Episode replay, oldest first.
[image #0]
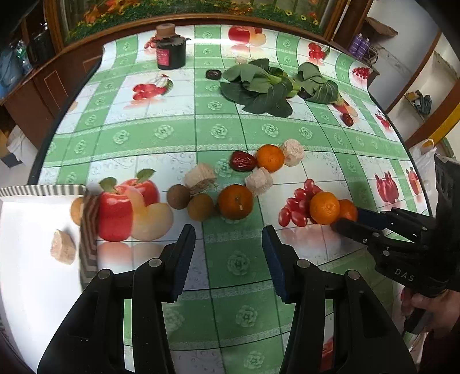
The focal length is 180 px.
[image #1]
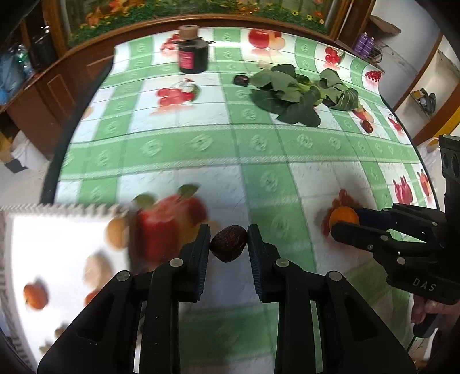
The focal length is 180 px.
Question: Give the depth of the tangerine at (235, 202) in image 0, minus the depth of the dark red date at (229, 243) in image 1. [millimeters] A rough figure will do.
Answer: 30 mm

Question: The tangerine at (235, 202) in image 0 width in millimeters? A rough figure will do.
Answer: 31 mm

